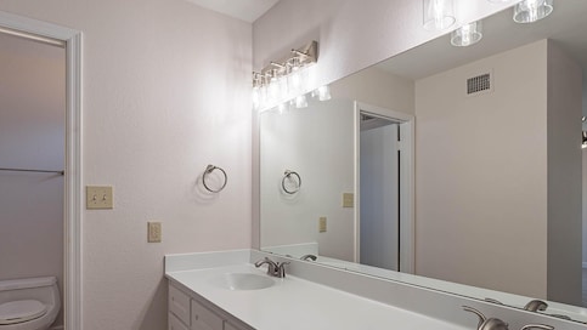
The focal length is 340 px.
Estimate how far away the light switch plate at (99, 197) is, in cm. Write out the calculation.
Edges: (85, 197), (113, 197)
Physical span ≈ 14.2 cm
Apparent span = 113 − 85 = 28 px
Distance = focal length × physical span / apparent span = 340 × 14.2 / 28 = 172.4 cm
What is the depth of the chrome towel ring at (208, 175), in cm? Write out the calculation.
Edges: (214, 165), (214, 194)
Physical span ≈ 17.9 cm
Apparent span = 194 − 165 = 29 px
Distance = focal length × physical span / apparent span = 340 × 17.9 / 29 = 209.9 cm
